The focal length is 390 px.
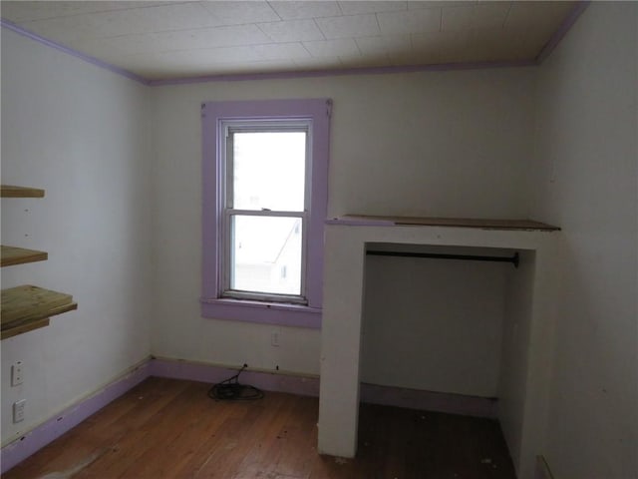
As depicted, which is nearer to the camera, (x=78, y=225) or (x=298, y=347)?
(x=78, y=225)

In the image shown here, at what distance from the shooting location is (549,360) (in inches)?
73.2

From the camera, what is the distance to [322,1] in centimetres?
169

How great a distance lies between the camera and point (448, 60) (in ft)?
7.76

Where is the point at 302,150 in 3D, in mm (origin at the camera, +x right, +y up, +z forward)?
(-117, 634, 2768)

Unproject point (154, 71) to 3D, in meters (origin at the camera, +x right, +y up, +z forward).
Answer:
(-1.14, 1.16, 2.69)

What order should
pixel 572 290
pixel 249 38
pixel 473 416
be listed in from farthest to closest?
pixel 473 416
pixel 249 38
pixel 572 290

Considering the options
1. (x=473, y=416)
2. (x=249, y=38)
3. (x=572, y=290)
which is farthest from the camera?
(x=473, y=416)

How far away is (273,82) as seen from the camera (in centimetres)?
271

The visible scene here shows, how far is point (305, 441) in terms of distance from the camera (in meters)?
2.29

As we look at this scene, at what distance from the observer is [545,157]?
213 cm

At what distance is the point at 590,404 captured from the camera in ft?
4.66

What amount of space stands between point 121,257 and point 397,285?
1.93 meters

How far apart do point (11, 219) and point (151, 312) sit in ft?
4.34

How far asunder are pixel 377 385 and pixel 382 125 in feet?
5.81

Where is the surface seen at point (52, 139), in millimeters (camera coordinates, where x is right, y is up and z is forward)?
(-1493, 561, 2182)

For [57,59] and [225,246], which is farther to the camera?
[225,246]

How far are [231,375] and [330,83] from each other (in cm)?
223

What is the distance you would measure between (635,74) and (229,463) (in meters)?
2.40

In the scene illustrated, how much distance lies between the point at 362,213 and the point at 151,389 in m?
2.01

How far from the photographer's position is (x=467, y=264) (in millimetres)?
2521

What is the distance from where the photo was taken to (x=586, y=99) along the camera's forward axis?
5.20 ft
